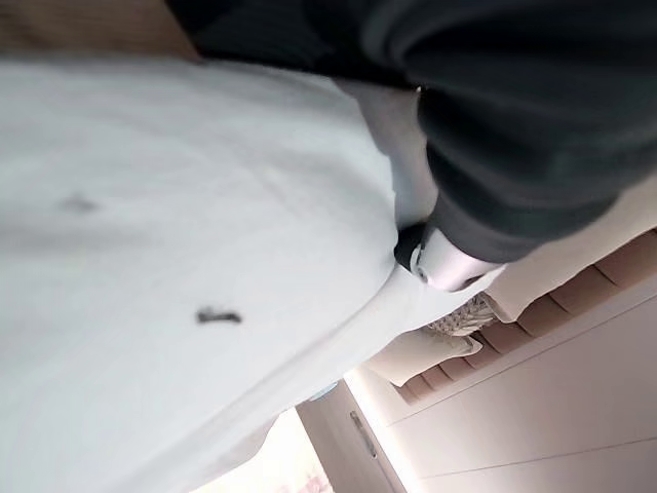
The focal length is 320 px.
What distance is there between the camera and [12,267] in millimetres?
93

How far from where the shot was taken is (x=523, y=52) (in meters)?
0.07

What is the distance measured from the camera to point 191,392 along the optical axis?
0.11 meters

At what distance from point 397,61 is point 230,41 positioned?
0.203 feet

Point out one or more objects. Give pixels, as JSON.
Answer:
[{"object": "white cloth", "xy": [186, 257]}]

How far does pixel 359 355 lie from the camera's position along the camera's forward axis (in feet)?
0.49

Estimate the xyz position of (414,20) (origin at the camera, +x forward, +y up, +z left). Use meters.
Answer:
(0.077, 0.059, -0.019)

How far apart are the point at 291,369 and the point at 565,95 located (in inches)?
5.04

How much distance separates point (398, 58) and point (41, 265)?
0.414ft

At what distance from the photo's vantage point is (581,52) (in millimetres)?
60

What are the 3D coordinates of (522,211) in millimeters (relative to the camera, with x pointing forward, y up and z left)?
(98, 16, -57)

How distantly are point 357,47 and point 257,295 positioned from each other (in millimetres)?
90

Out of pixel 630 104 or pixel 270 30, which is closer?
pixel 630 104

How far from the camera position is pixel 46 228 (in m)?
0.10

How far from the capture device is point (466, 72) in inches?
3.46

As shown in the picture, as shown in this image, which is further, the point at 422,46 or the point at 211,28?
the point at 211,28

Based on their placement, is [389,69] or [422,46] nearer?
[422,46]

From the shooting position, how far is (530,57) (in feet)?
0.23
